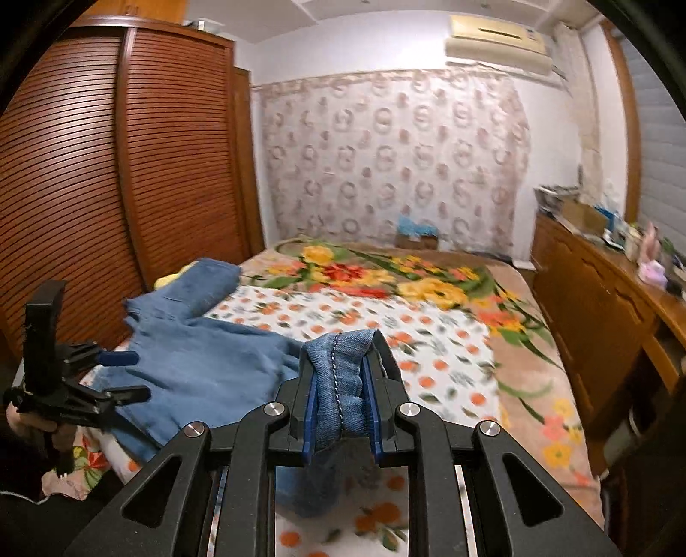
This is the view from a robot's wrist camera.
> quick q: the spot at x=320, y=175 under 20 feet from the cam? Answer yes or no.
Yes
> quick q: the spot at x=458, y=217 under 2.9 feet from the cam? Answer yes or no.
No
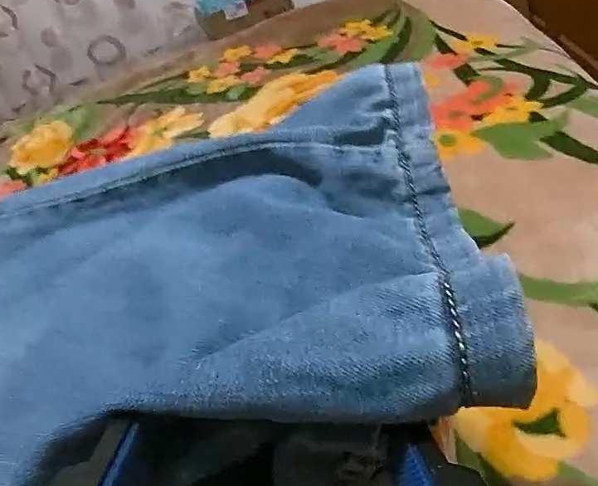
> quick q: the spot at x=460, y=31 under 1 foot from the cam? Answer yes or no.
No
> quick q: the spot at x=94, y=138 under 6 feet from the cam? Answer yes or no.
Yes
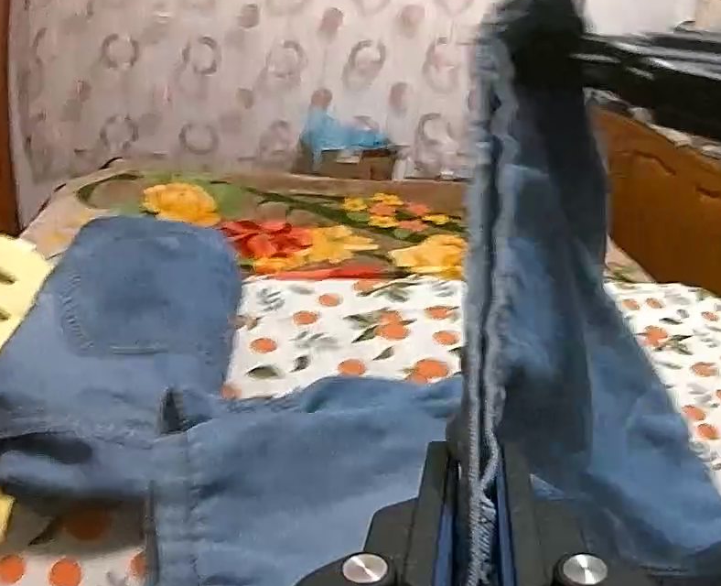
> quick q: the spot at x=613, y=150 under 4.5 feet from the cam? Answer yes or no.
No
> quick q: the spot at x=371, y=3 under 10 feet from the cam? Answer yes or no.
Yes
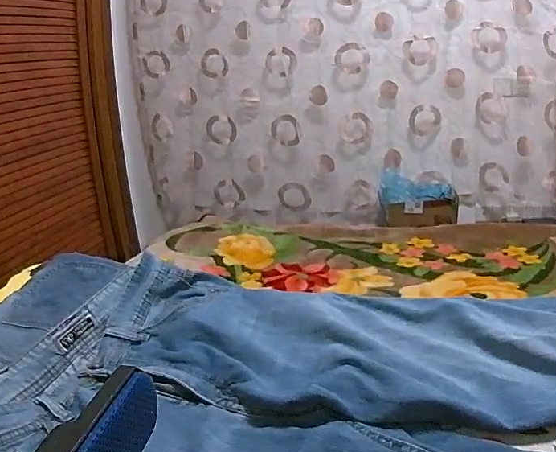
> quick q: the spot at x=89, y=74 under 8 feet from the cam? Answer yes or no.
Yes
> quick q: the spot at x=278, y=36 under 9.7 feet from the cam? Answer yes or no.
Yes
